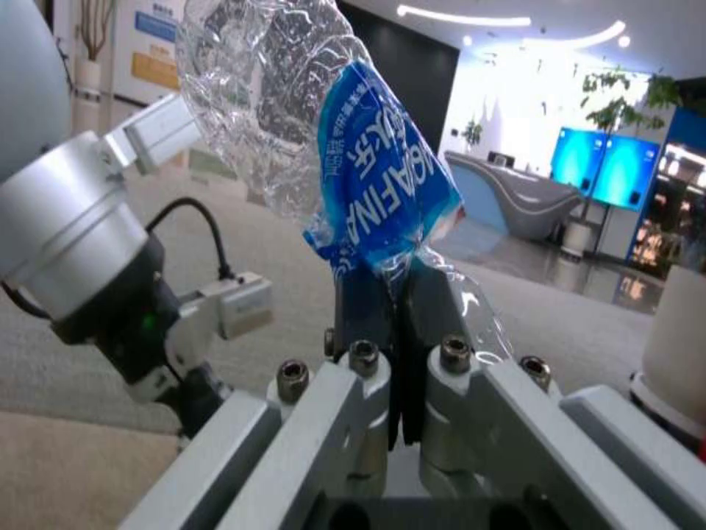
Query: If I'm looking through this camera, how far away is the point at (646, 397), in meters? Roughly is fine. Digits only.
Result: 1.42
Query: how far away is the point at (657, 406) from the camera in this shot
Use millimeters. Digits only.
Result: 1384
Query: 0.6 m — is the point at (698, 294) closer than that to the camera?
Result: No.
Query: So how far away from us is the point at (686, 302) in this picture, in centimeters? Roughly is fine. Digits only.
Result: 130
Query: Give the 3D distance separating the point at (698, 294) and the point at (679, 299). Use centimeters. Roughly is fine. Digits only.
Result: 7
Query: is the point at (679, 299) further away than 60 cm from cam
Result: Yes.
